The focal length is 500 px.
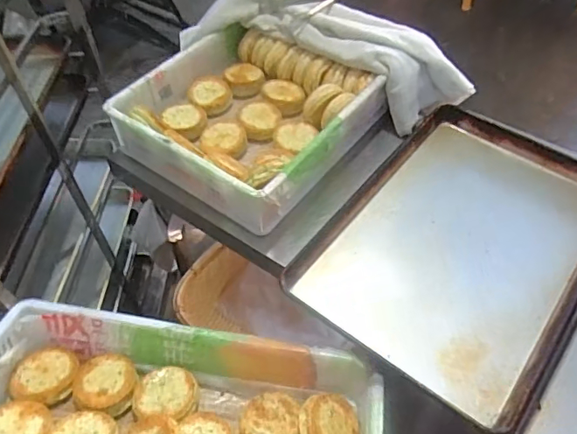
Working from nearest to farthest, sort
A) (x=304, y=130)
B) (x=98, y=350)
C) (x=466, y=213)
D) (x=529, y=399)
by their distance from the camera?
(x=529, y=399)
(x=98, y=350)
(x=466, y=213)
(x=304, y=130)

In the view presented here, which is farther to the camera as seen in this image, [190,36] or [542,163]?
[190,36]

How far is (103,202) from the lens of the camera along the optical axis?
1.37m

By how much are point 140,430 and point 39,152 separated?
0.53m

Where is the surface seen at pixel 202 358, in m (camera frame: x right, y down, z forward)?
(-0.139, 0.228, 0.813)

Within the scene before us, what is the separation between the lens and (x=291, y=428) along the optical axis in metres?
0.76

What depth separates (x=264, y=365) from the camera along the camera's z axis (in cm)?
80.0

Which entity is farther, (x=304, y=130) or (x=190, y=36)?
(x=190, y=36)

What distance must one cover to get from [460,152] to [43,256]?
907 millimetres

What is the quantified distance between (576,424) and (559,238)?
0.33 metres

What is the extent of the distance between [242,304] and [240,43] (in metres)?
0.72

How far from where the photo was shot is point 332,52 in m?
1.10

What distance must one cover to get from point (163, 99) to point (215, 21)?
22.5 cm

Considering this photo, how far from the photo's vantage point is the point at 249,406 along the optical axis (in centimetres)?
78.8

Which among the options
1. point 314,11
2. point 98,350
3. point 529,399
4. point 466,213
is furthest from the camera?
point 314,11

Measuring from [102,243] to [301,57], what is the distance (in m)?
0.64

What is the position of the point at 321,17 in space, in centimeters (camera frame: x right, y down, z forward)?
(7.3, -44.5, 111.9)

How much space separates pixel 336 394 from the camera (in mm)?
781

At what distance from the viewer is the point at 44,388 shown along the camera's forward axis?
775 mm

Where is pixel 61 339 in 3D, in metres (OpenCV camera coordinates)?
(-0.377, 0.202, 0.835)

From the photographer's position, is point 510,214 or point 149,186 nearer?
point 510,214

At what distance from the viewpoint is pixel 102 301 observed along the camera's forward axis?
1.25 meters

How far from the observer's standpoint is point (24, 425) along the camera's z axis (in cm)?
73.0
